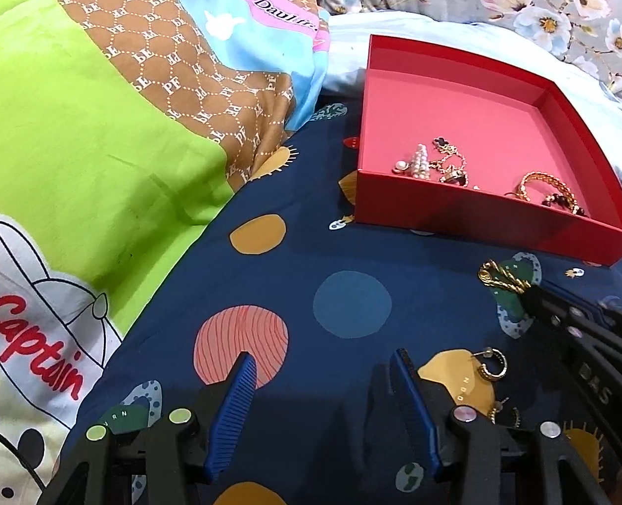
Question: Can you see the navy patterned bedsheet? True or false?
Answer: True

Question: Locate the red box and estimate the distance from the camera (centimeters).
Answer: (484, 213), 16.1cm

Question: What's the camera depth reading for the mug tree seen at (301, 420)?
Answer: I can't tell, because I don't see any mug tree.

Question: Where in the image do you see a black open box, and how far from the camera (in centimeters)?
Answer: I don't see the black open box anywhere in the frame.

